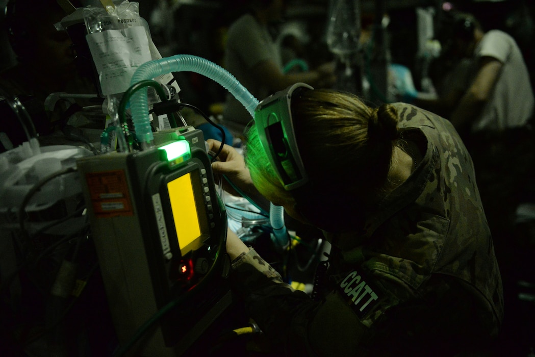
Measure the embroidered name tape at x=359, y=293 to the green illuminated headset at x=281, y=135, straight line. About 12.1 inches apart.
